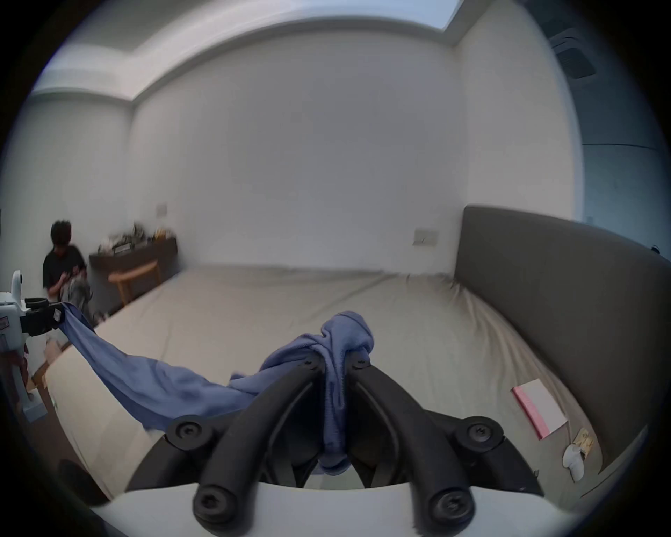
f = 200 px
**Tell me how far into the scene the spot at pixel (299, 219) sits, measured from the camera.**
126.8 cm

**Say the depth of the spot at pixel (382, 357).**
58.3 cm

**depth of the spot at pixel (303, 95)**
97.9 cm

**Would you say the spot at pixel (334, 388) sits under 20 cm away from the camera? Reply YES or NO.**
YES

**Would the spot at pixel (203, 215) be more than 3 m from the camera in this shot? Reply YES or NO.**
NO

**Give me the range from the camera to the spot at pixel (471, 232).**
102.8 cm

